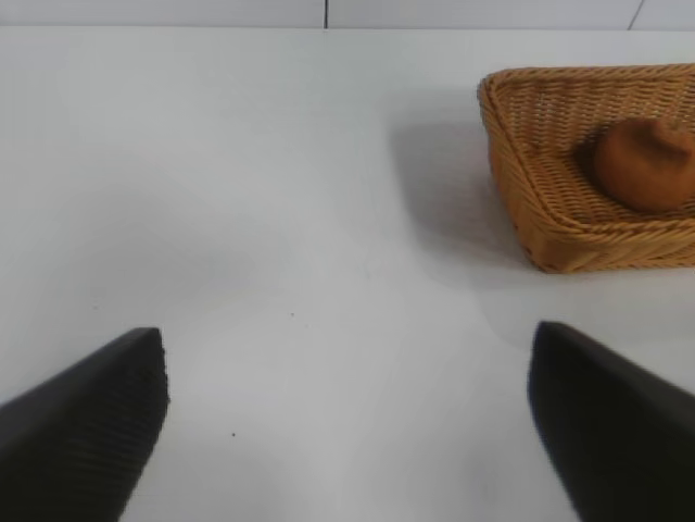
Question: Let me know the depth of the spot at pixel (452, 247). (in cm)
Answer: Roughly 48.9 cm.

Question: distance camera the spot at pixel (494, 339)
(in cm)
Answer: Roughly 43.9 cm from the viewpoint.

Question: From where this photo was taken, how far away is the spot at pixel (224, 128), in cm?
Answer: It's roughly 56.1 cm from the lens.

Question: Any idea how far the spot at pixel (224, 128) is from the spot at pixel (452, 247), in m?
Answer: 0.255 m or so.

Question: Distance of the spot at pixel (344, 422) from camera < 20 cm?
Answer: no

